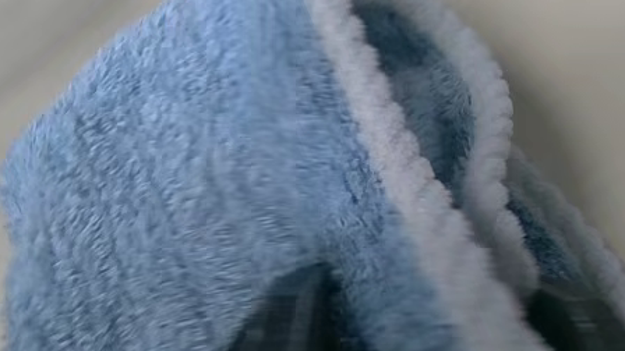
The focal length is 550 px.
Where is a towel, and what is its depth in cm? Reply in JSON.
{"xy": [303, 113], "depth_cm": 9.8}
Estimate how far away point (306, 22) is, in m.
0.10
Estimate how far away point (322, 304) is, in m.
0.08
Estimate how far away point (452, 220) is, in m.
0.07
